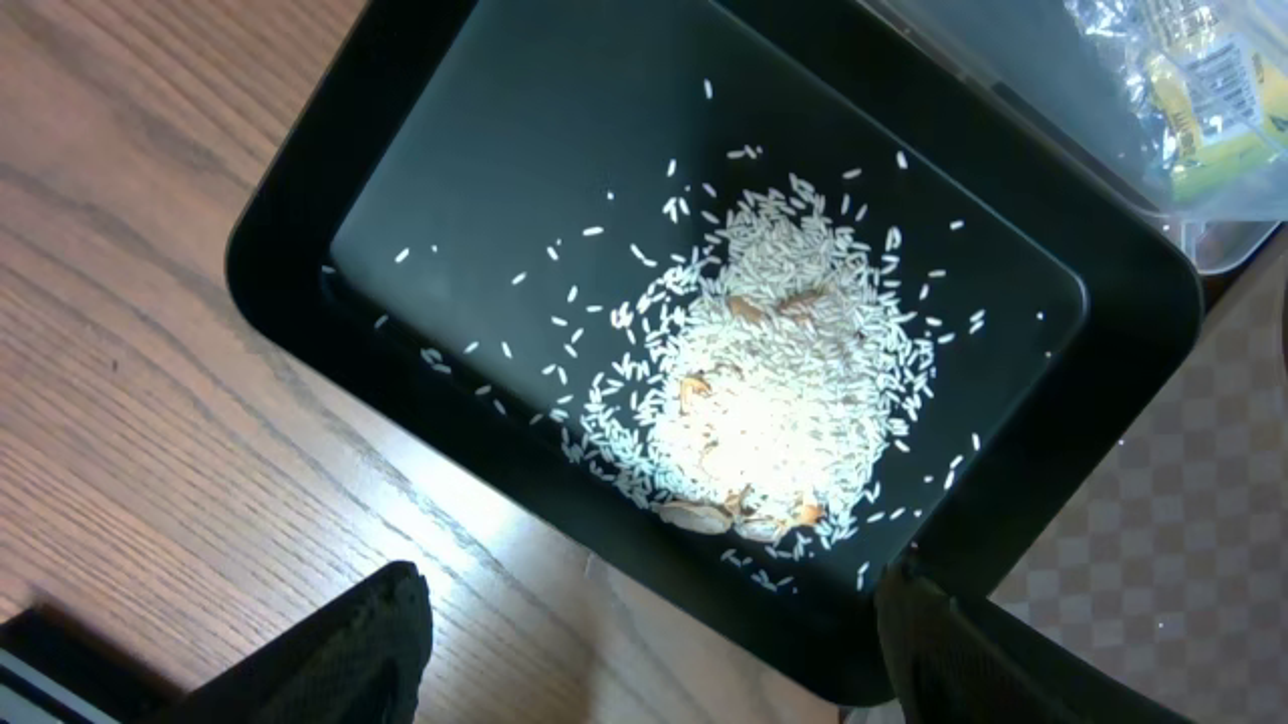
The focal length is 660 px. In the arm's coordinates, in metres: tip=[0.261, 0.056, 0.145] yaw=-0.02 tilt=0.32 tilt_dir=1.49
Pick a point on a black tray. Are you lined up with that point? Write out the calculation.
Black tray: at (463, 169)
Spot straight below the gripper: (637, 398)
Gap right in the image ≈ -0.064 m
Gap up in the image ≈ 0.084 m
Image right, in the arm's axes = (cos(yaw), sin(yaw)) = (cos(-0.02), sin(-0.02)) = (1.000, -0.020)
Image up, in the arm's axes = (-sin(yaw), cos(yaw)) = (0.020, 1.000)
Move = gap right * image right + gap up * image up = -0.064 * (1.000, -0.020) + 0.084 * (0.020, 1.000) = (-0.062, 0.085) m
Goal = tip + move = (0.261, 0.056) + (-0.062, 0.085) = (0.199, 0.141) m
Distance to move = sqrt((-0.062)^2 + 0.085^2) = 0.105 m
Lined up (within 0.02 m)? 0.105 >= 0.02, so no
